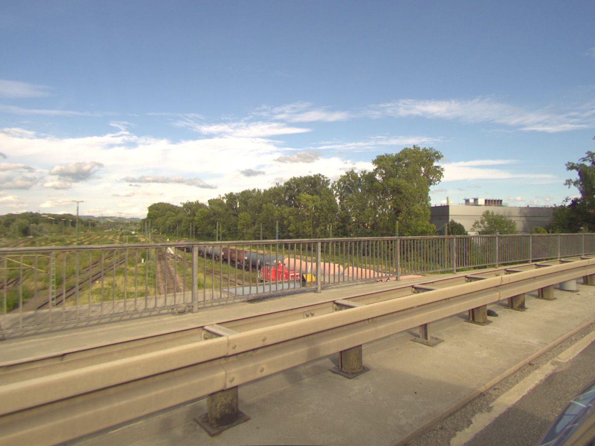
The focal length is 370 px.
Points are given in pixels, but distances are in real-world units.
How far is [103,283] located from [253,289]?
2309 cm

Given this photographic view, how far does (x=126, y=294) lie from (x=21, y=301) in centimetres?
1288

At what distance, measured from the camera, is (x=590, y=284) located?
8163 mm

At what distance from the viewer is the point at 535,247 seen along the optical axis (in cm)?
1322

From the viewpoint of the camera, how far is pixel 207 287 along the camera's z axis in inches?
2390

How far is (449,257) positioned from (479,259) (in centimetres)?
159

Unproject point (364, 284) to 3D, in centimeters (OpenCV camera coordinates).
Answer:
(915, 796, 5062)

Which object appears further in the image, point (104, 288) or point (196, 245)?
point (104, 288)

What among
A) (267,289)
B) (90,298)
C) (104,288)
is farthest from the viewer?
(267,289)

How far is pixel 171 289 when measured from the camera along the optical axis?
193 feet

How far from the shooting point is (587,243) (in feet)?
52.6

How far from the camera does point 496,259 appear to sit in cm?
1153

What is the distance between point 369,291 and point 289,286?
11526 millimetres

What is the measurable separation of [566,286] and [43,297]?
60252mm

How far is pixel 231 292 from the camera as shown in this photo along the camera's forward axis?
5503 cm

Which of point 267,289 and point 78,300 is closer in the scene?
point 78,300

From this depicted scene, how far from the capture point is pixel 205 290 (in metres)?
57.7

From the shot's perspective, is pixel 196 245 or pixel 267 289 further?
pixel 267 289

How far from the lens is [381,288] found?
48303 millimetres

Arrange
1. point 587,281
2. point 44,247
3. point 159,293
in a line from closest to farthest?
point 44,247 → point 587,281 → point 159,293

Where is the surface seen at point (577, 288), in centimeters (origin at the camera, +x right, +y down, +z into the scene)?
(558, 126, 757)

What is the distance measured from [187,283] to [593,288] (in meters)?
62.5

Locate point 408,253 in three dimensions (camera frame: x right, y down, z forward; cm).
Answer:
(257, 68, 867)
